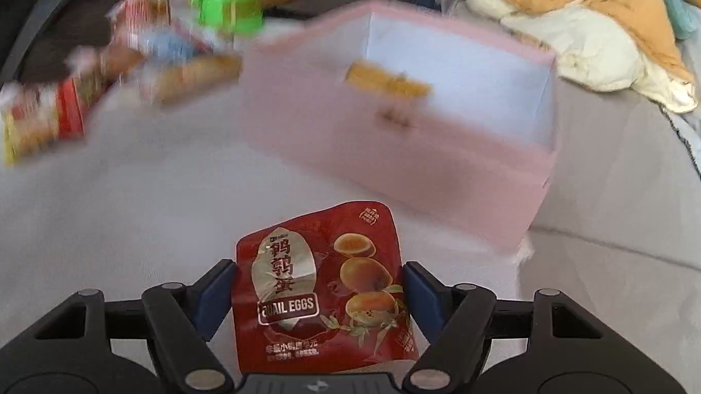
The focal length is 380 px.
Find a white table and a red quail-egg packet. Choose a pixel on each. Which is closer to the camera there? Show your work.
White table: at (107, 221), depth ≈ 21.1 cm
Red quail-egg packet: at (322, 292), depth ≈ 11.8 cm
Compare the depths: 11.8 < 21.1
Closer to the camera: red quail-egg packet
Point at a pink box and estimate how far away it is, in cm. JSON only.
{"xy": [393, 133], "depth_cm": 21.0}
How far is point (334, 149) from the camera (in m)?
0.242
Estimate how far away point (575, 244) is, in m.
0.342
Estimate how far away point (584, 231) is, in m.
0.352
